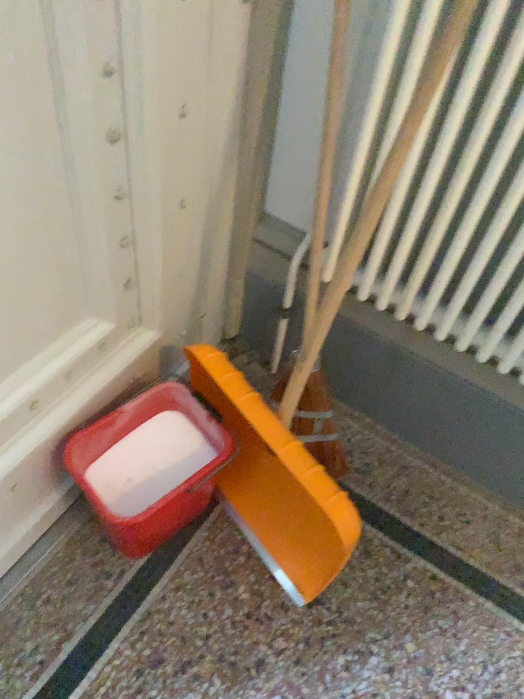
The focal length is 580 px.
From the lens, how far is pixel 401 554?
1.35m

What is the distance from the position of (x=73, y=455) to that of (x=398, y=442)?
0.83 meters

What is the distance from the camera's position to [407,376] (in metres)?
1.43

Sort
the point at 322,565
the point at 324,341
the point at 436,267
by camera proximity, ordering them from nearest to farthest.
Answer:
1. the point at 436,267
2. the point at 322,565
3. the point at 324,341

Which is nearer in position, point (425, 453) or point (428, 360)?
point (428, 360)

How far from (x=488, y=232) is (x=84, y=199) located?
679 millimetres

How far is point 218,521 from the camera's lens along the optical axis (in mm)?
1363

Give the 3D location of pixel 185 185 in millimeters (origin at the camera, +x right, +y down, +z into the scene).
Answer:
(-149, -310, 1146)

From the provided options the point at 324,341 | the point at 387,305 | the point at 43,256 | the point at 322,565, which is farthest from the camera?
the point at 324,341

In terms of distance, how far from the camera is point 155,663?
1.13 m

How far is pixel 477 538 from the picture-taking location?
1389 mm

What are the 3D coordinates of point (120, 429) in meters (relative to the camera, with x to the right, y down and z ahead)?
(-0.30, 0.18, 1.23)

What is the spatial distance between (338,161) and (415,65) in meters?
0.24

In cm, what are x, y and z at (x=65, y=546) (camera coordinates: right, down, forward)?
(-43, 45, 127)

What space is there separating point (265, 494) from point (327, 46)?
95cm

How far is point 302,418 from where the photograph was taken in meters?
1.37

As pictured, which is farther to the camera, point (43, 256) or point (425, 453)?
point (425, 453)

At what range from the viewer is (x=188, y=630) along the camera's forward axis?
3.90 ft

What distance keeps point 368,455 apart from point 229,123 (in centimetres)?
89

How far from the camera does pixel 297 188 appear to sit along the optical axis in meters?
1.35

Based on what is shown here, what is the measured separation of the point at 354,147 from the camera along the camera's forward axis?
108 centimetres

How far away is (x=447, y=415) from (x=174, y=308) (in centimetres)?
71
